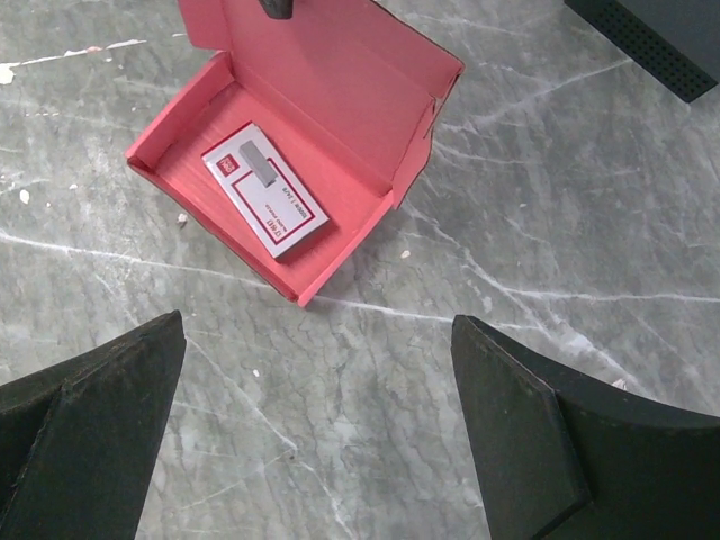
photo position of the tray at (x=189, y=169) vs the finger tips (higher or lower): higher
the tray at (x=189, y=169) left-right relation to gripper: left
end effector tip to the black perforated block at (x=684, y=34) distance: 284mm
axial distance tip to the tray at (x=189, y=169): 146mm
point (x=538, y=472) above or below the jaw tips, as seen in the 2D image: below
